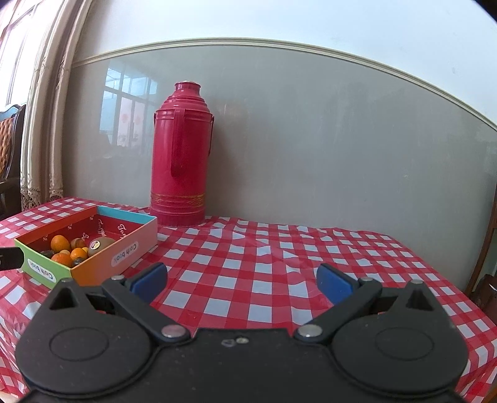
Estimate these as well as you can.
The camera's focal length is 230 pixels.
Tell me if the thermos would slide into a 30 centimetres opening without touching the sides. Yes or no?
Yes.
I'd like the distance from the camera to the box.
32.4 centimetres.
what depth is the fruit at
31.7 centimetres.
Report the depth value at the thermos.
49.3 centimetres.
